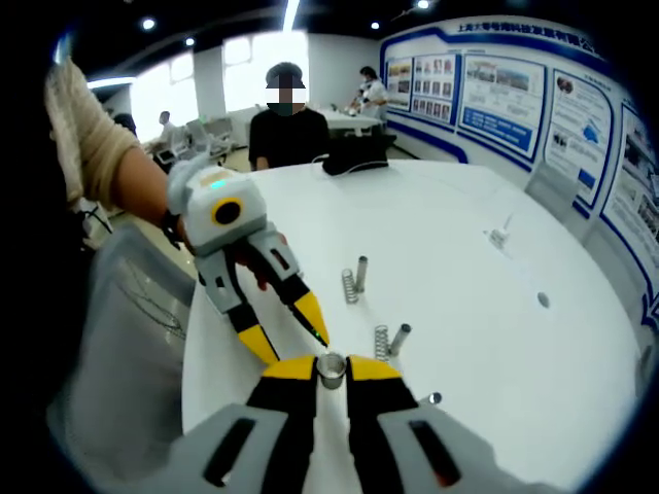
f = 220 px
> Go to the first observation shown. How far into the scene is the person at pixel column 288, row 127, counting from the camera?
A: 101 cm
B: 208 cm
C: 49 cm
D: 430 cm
A: 101 cm
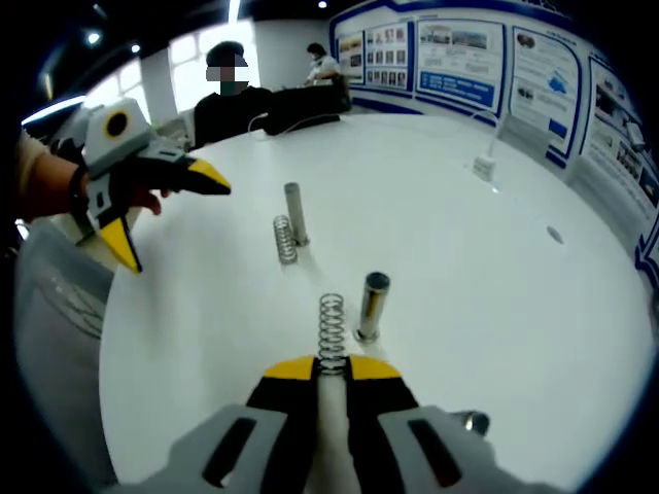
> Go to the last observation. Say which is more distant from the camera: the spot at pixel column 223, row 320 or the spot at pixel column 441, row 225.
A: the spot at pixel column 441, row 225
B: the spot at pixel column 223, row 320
A: the spot at pixel column 441, row 225
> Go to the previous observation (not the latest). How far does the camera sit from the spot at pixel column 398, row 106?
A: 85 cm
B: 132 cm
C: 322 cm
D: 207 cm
C: 322 cm
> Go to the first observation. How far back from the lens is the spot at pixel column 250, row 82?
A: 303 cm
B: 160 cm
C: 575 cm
A: 303 cm
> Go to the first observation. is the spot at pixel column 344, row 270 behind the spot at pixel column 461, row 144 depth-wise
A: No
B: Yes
A: No
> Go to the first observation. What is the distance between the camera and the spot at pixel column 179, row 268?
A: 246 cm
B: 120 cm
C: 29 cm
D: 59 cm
C: 29 cm
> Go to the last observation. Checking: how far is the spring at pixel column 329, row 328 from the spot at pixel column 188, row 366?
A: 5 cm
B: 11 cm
B: 11 cm
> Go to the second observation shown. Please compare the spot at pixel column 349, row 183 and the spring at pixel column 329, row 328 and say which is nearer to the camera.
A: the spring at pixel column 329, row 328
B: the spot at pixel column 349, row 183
A: the spring at pixel column 329, row 328
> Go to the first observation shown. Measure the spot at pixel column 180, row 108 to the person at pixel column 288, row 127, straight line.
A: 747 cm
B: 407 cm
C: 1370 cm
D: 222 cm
B: 407 cm
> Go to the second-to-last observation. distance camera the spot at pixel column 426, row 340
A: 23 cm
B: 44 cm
A: 23 cm
